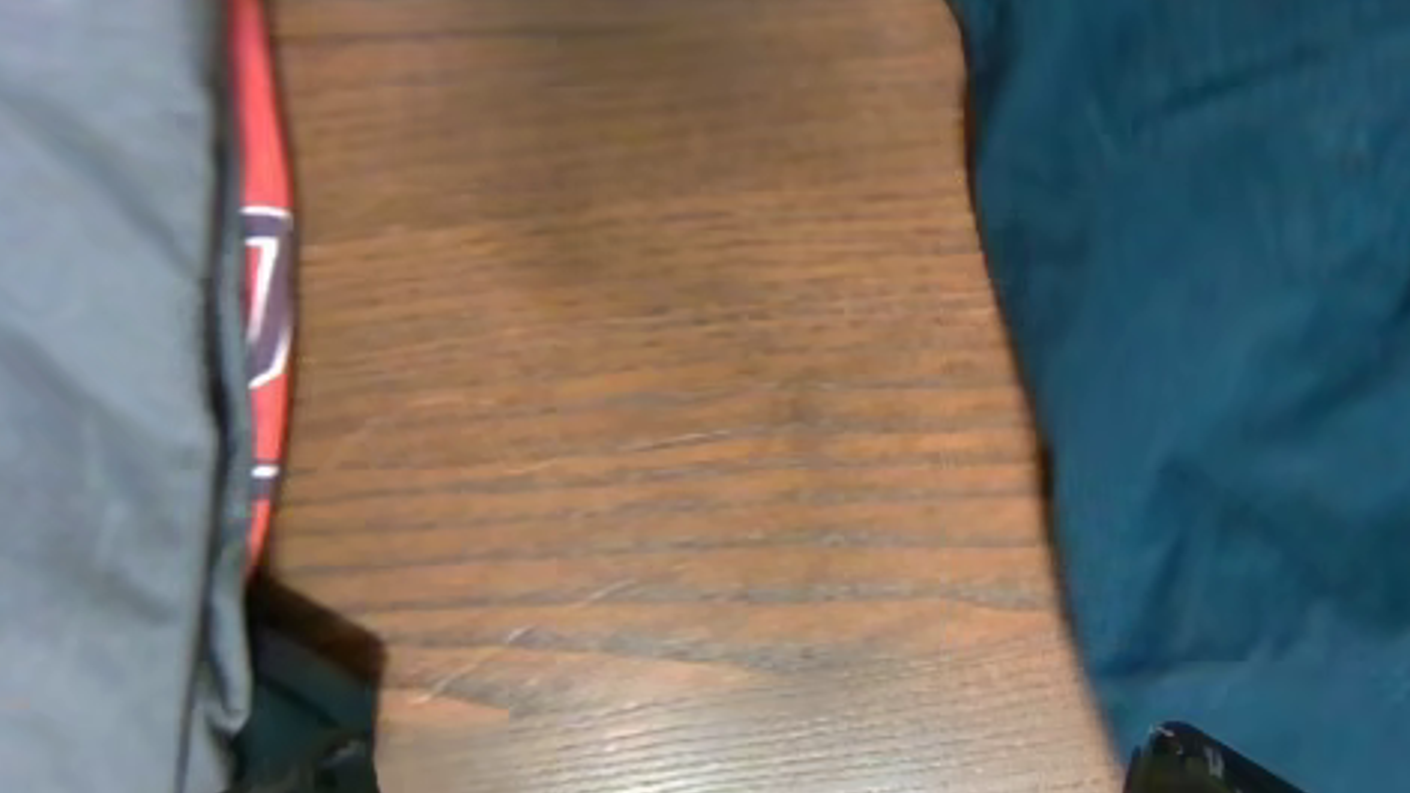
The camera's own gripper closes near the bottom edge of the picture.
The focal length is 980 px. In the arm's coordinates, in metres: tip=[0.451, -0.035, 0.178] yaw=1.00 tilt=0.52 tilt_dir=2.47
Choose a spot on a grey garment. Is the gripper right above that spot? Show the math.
Grey garment: pixel (13, 13)
Spot straight below the gripper: (714, 591)
Offset right in the picture: about -0.168 m
Offset up in the picture: about 0.139 m
Picture right, in the arm's axes = (cos(yaw), sin(yaw)) = (cos(1.00), sin(1.00)) = (0.540, 0.841)
Picture up, in the arm's axes = (-sin(yaw), cos(yaw)) = (-0.841, 0.540)
Move = offset right * picture right + offset up * picture up = -0.168 * (0.540, 0.841) + 0.139 * (-0.841, 0.540) = (-0.208, -0.066) m
Target = tip + move = (0.451, -0.035) + (-0.208, -0.066) = (0.243, -0.101) m
Distance to move = sqrt((-0.208)^2 + (-0.066)^2) = 0.218 m
Lined up (within 0.02 m)? 0.218 >= 0.02, so no
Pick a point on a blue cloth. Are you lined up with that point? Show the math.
Blue cloth: pixel (1336, 154)
Spot straight below the gripper: (714, 591)
Offset right in the picture: about 0.187 m
Offset up in the picture: about 0.133 m
Picture right, in the arm's axes = (cos(yaw), sin(yaw)) = (cos(1.00), sin(1.00)) = (0.540, 0.841)
Picture up, in the arm's axes = (-sin(yaw), cos(yaw)) = (-0.841, 0.540)
Move = offset right * picture right + offset up * picture up = 0.187 * (0.540, 0.841) + 0.133 * (-0.841, 0.540) = (-0.011, 0.229) m
Target = tip + move = (0.451, -0.035) + (-0.011, 0.229) = (0.440, 0.194) m
Distance to move = sqrt((-0.011)^2 + 0.229^2) = 0.229 m
Lined up (within 0.02 m)? 0.229 >= 0.02, so no
